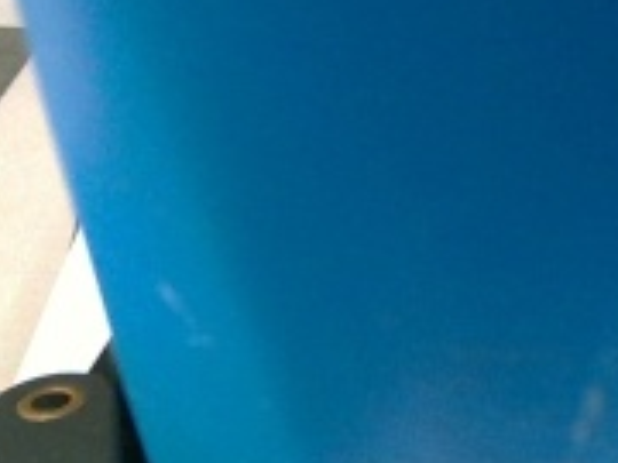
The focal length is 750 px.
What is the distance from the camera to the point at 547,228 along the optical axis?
43 mm

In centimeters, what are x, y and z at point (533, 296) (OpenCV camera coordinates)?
(1.4, 0.4, 4.7)

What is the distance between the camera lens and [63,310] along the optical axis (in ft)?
0.762

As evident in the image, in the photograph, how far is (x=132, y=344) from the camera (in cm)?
6.0

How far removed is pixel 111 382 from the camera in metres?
0.085

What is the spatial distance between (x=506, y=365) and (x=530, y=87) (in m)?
0.021

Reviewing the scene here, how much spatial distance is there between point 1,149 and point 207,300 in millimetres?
1399

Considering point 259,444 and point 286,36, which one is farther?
point 259,444

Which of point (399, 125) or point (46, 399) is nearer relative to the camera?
point (399, 125)

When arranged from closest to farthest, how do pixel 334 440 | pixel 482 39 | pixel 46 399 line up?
1. pixel 482 39
2. pixel 334 440
3. pixel 46 399

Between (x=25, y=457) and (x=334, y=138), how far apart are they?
0.165ft

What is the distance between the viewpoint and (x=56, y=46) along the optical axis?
0.044 metres

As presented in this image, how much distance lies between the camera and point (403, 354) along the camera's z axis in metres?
0.051

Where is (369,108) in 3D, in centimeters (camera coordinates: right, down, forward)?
(0.3, -0.7, 4.0)

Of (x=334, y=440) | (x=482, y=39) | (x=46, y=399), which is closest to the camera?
(x=482, y=39)

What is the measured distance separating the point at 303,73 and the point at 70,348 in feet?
0.655

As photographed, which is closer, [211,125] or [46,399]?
[211,125]

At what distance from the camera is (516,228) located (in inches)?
1.72

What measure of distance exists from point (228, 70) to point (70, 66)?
1.1cm

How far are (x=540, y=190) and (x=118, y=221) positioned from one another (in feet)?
0.091

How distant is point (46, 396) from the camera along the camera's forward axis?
83 mm

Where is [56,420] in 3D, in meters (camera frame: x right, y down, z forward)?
(-0.026, 0.019, 0.078)

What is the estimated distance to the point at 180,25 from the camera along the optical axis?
3.9cm
